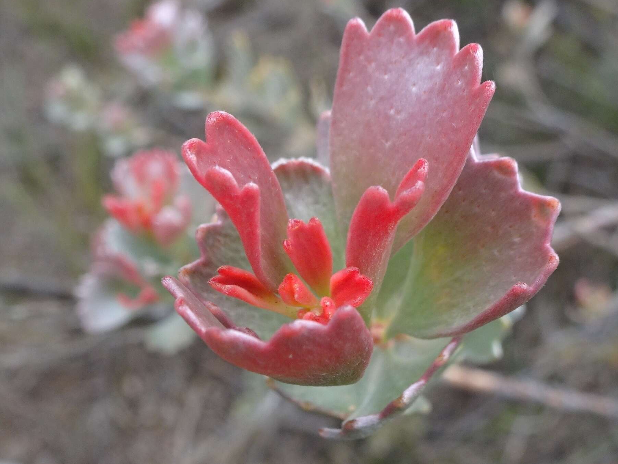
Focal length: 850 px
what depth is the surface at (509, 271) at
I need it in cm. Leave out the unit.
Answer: 14.9
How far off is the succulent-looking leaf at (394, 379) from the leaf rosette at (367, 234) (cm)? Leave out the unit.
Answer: 3.4
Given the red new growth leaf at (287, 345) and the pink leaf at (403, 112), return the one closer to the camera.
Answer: red new growth leaf
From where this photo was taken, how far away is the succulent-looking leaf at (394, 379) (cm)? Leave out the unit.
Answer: 16.3
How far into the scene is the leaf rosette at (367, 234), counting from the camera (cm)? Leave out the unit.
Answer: 14.3
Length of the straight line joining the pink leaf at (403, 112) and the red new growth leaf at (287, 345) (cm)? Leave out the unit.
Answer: 5.0
